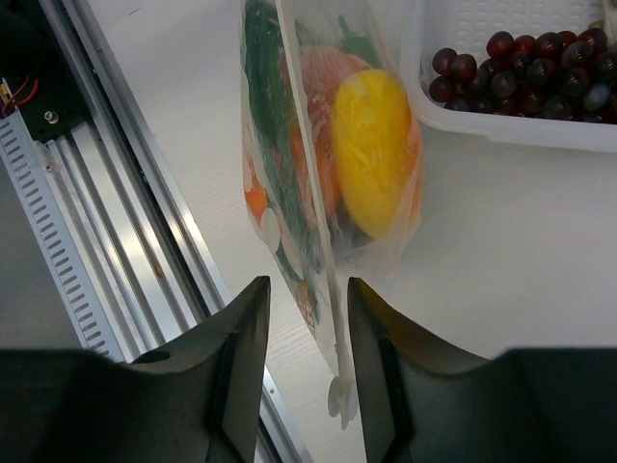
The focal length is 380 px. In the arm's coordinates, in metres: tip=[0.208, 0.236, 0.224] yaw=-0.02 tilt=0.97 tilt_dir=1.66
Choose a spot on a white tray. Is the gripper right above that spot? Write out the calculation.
White tray: at (459, 24)
Spot straight below the gripper: (345, 276)
Gap right in the image ≈ 0.111 m
Gap up in the image ≈ 0.233 m
Image right, in the arm's axes = (cos(yaw), sin(yaw)) = (cos(-0.02), sin(-0.02)) = (1.000, -0.020)
Image up, in the arm's axes = (-sin(yaw), cos(yaw)) = (0.020, 1.000)
Move = gap right × image right + gap up × image up = 0.111 × (1.000, -0.020) + 0.233 × (0.020, 1.000) = (0.116, 0.231) m
Target = tip + move = (0.208, 0.236) + (0.116, 0.231) = (0.324, 0.467) m
Length of the move = √(0.116² + 0.231²) = 0.258 m
Lined up (within 0.02 m)? 0.258 ≥ 0.02, so no
